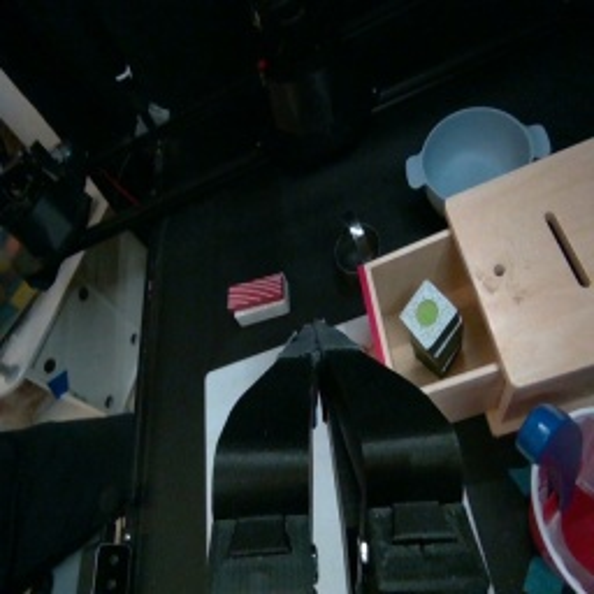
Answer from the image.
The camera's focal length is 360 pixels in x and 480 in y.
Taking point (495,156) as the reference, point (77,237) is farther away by 0.328 m.
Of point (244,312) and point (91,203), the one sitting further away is point (91,203).
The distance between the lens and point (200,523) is 0.417 m.
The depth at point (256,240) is 0.561 m.
